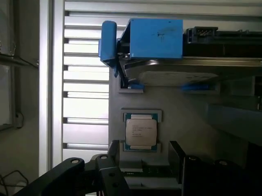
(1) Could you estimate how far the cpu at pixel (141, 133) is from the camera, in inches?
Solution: The camera is separated from the cpu at pixel (141, 133) by 8.8 inches.
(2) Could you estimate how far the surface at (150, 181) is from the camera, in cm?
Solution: In camera coordinates, the surface at (150, 181) has a depth of 21.4 centimetres.
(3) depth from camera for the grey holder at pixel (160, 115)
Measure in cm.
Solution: The distance from the camera to the grey holder at pixel (160, 115) is 22.4 centimetres.
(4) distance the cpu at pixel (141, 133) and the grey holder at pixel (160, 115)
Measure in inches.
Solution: The distance separating the cpu at pixel (141, 133) and the grey holder at pixel (160, 115) is roughly 1.4 inches.
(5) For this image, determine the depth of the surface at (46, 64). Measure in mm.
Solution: Measured from the camera, the surface at (46, 64) is 239 millimetres away.
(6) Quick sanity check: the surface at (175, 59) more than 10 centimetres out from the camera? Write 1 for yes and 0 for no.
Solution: 0
